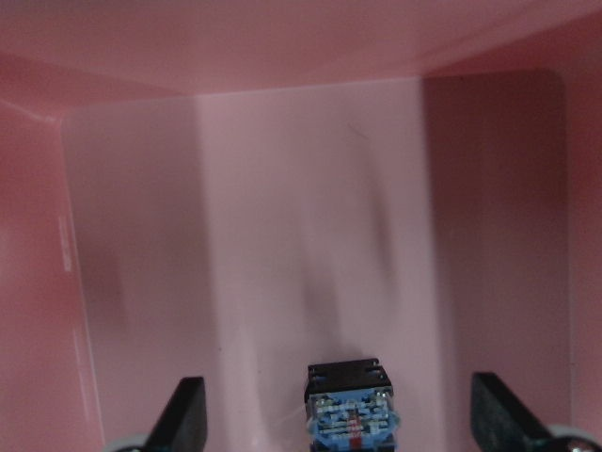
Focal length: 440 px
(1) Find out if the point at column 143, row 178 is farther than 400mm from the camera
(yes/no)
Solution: no
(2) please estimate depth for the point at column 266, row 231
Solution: 192mm
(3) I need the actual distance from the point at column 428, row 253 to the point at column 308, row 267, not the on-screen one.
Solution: 54mm
